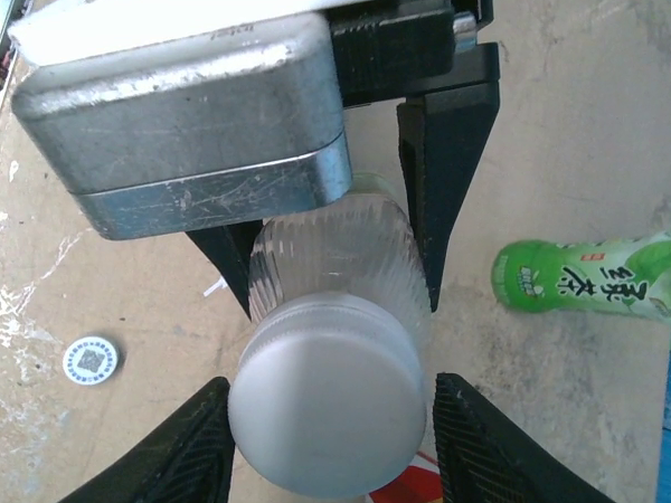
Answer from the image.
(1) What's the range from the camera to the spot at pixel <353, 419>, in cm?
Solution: About 8.1 cm from the camera.
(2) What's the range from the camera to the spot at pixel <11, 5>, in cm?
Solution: Approximately 25.6 cm.
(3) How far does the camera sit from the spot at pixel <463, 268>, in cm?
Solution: Maybe 40.0 cm.
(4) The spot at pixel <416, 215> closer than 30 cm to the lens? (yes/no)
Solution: yes
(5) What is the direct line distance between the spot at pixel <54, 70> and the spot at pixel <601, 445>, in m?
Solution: About 0.585 m apart.
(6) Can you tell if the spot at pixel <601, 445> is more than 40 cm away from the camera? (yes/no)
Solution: yes
